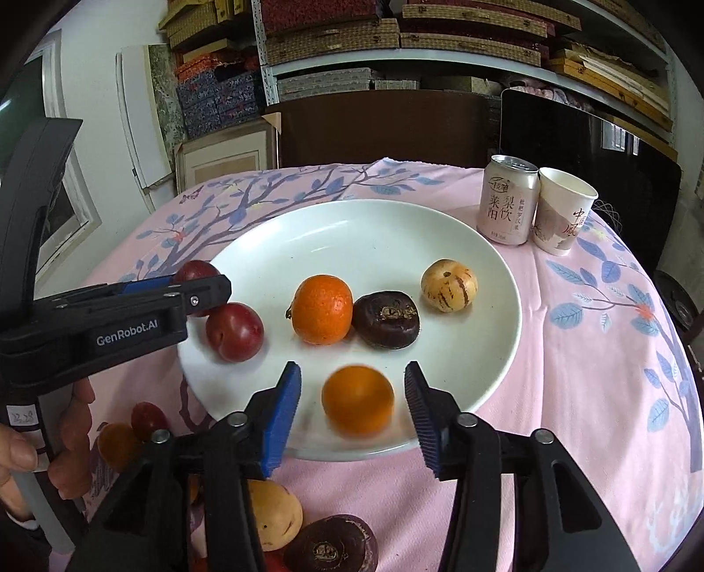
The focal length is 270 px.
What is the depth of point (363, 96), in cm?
80.1
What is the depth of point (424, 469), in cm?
12.4
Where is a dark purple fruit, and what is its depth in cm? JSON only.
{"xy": [386, 319], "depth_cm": 16.9}
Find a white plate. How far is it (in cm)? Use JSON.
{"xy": [374, 238], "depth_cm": 26.9}
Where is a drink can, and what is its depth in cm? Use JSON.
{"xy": [508, 200], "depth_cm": 22.5}
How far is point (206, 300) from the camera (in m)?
0.136
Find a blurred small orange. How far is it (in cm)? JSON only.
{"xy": [357, 401], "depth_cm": 11.9}
